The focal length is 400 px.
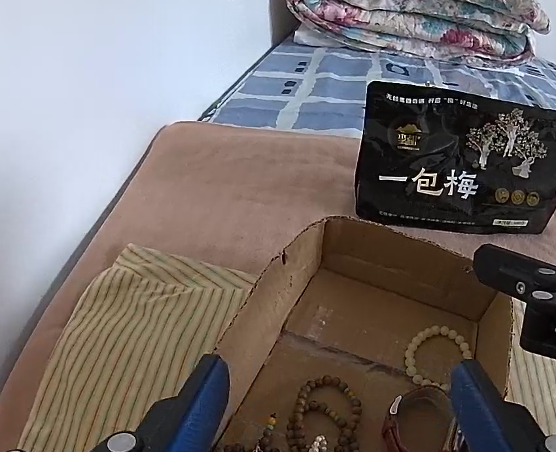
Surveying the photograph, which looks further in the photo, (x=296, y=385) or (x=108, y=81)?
(x=108, y=81)

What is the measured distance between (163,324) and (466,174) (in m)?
0.335

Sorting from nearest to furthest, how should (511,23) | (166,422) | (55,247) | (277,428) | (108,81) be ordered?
1. (166,422)
2. (277,428)
3. (55,247)
4. (108,81)
5. (511,23)

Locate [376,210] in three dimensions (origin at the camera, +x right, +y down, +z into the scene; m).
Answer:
(0.106, -0.017, 0.428)

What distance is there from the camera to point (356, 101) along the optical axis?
0.739 metres

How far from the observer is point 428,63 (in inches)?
39.22

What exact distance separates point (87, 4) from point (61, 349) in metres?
0.342

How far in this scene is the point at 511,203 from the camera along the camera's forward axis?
0.391 m

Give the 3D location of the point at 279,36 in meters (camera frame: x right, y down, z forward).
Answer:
(-0.011, -0.588, 1.158)

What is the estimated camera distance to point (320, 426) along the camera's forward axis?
25.1 centimetres

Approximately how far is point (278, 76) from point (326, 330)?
700mm

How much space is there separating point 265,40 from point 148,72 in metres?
0.612

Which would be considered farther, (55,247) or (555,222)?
(555,222)

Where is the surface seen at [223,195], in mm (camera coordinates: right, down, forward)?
(-65, -37, 473)

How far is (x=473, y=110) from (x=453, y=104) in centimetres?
2.3

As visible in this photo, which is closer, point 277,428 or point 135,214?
point 277,428

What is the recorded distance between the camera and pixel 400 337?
304 mm

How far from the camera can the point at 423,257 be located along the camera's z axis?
0.312 meters

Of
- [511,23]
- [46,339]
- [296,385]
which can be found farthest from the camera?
[511,23]

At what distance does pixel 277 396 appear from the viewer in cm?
27.1

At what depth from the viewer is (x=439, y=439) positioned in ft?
0.766

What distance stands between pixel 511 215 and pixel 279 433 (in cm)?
33.8

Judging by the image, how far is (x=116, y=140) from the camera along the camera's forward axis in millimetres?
471
